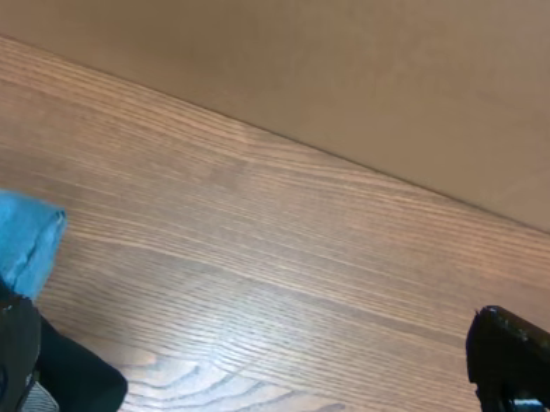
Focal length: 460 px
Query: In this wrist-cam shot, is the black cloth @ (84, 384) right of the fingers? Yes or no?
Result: no
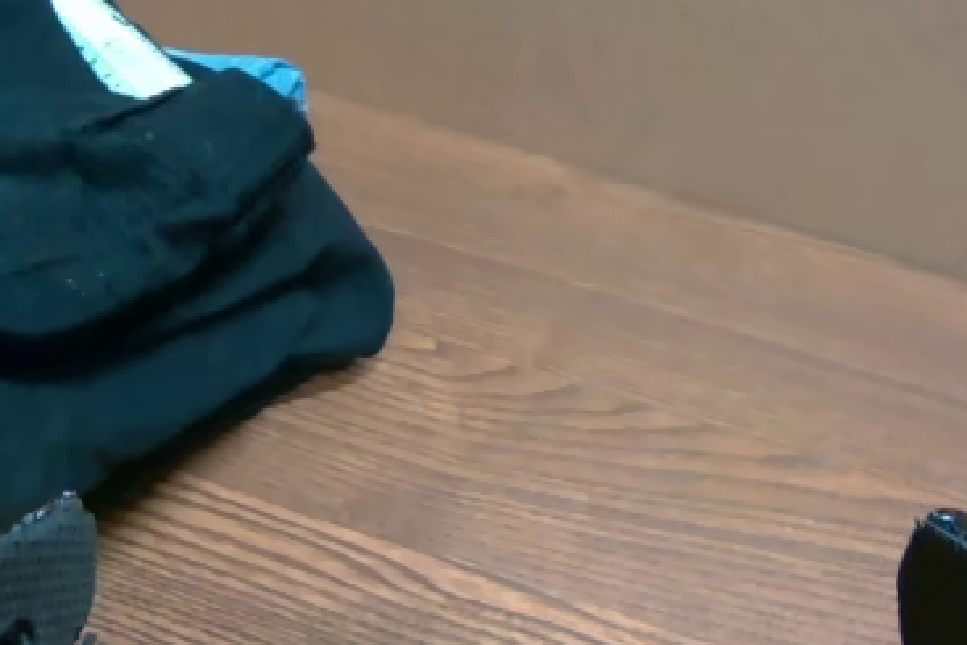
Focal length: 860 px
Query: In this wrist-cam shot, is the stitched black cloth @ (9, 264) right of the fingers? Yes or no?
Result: no
